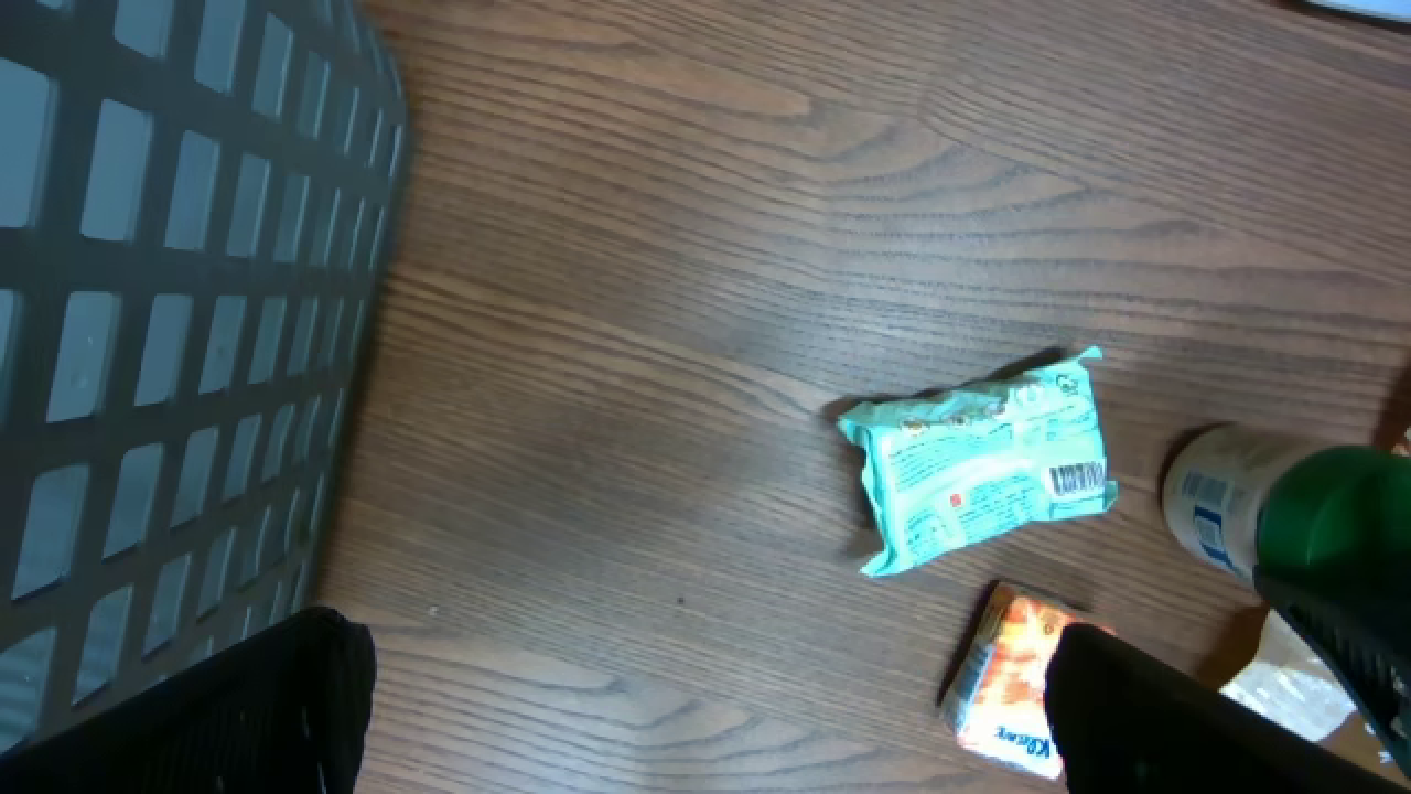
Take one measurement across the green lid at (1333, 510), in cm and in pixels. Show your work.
Real span: about 4.2 cm
Endpoints: (1333, 448), (1333, 563)
Span in the image = 563 - 448 = 115 px
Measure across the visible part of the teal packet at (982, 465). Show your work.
Real span: about 6.8 cm
Endpoints: (964, 387), (999, 533)
Span in the image = sqrt((999 - 964)^2 + (533 - 387)^2) = 150 px
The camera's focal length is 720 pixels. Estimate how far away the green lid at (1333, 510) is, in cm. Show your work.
Distance from the camera = focal length * real span / span in the image = 720 * 4.2 / 115 = 26.3 cm
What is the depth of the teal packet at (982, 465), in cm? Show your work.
Distance from the camera = focal length * real span / span in the image = 720 * 6.8 / 150 = 32.6 cm
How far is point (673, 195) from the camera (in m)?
0.322
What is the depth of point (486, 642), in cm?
34.2
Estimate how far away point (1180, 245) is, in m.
0.330
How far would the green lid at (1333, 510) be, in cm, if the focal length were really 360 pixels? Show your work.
Distance from the camera = focal length * real span / span in the image = 360 * 4.2 / 115 = 13.1 cm
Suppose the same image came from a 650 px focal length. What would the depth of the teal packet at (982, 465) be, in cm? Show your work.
Distance from the camera = focal length * real span / span in the image = 650 * 6.8 / 150 = 29.5 cm
